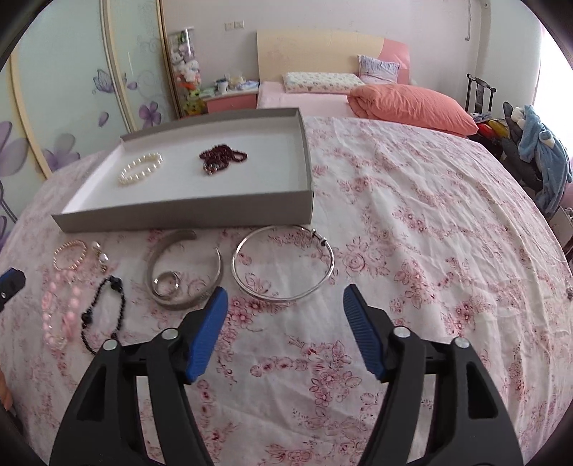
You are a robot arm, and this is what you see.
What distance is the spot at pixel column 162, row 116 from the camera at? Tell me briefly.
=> About 155.7 centimeters from the camera.
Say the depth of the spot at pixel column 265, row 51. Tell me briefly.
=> 145.8 centimeters from the camera.
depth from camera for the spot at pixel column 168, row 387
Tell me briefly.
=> About 4.6 centimeters from the camera.
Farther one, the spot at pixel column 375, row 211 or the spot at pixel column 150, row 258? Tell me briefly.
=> The spot at pixel column 375, row 211.
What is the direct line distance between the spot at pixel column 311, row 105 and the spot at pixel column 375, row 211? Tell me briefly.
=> The distance is about 129.6 centimeters.
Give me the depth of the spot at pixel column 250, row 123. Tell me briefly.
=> Around 29.6 centimeters.
